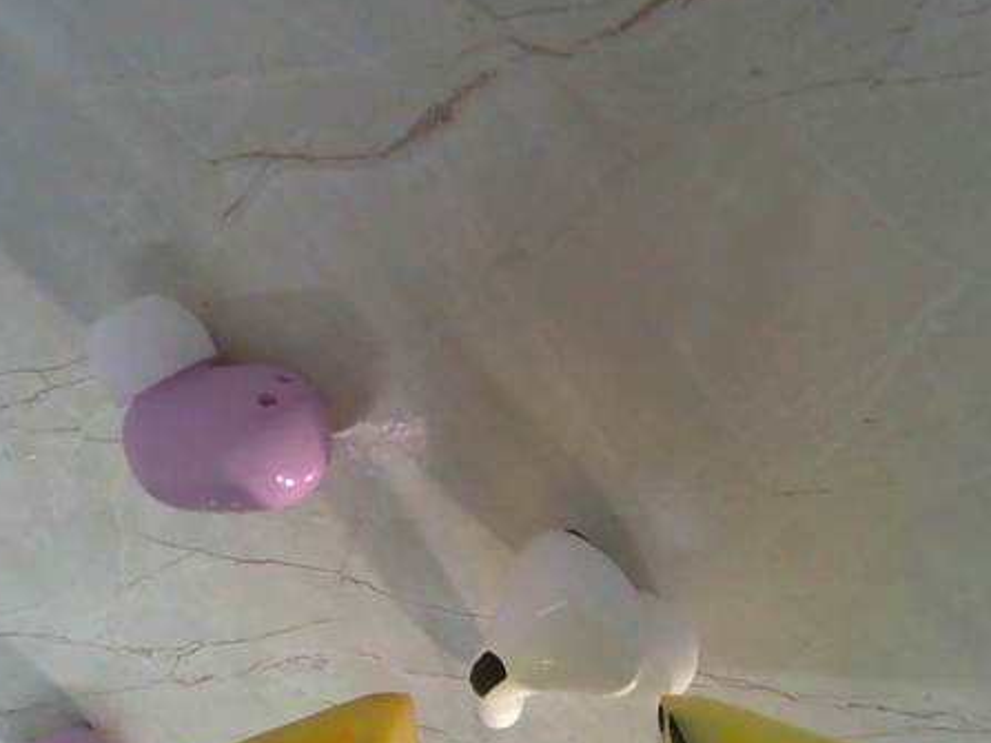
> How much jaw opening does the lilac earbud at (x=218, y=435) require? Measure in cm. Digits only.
1.5
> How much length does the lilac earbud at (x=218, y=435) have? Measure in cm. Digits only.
2.8
